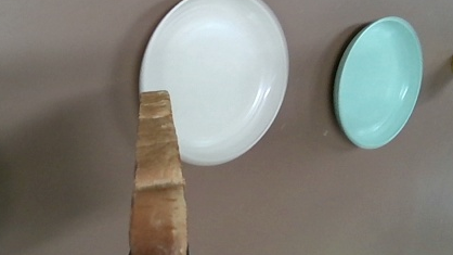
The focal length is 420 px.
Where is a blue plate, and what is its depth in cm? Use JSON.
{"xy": [379, 71], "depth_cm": 65.8}
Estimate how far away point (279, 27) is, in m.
0.517
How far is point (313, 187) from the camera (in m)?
0.636
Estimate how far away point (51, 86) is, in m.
0.403
